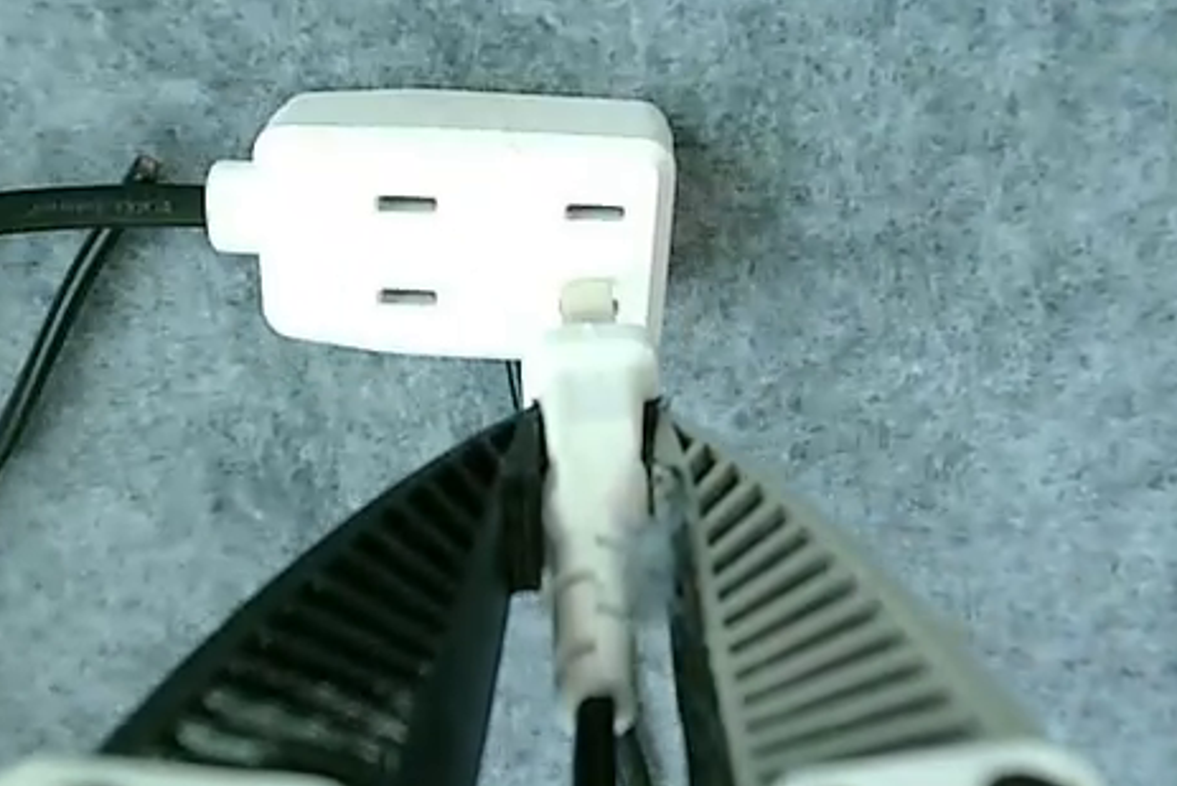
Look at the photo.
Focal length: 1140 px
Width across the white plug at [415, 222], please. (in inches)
1.4 inches

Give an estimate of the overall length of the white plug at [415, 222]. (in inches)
2.5 inches

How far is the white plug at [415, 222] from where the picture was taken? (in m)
0.153 meters

